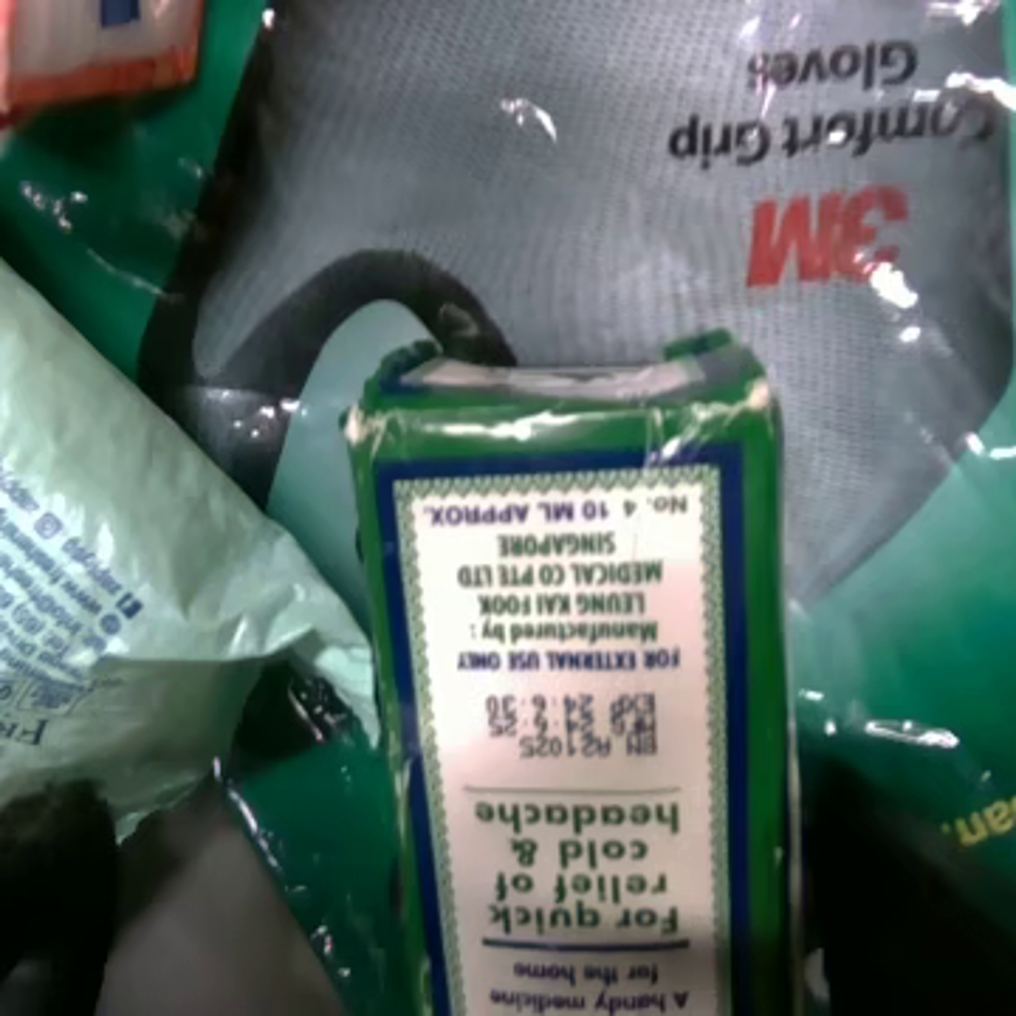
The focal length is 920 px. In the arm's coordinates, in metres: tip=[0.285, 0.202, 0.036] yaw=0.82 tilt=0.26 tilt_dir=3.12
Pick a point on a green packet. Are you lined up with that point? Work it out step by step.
Green packet: at (565, 492)
Where the gripper would land: (462, 833)
Offset right in the picture ≈ 0.011 m
Offset up in the picture ≈ 0.042 m
Picture right, in the arm's axes = (cos(yaw), sin(yaw)) = (cos(0.82), sin(0.82)) = (0.682, 0.731)
Picture up, in the arm's axes = (-sin(yaw), cos(yaw)) = (-0.731, 0.682)
Move = offset right * picture right + offset up * picture up = 0.011 * (0.682, 0.731) + 0.042 * (-0.731, 0.682) = (-0.023, 0.037) m
Goal = tip + move = (0.285, 0.202) + (-0.023, 0.037) = (0.262, 0.239) m
Distance to move = sqrt((-0.023)^2 + 0.037^2) = 0.044 m
Lined up (within 0.02 m)? 0.044 >= 0.02, so no
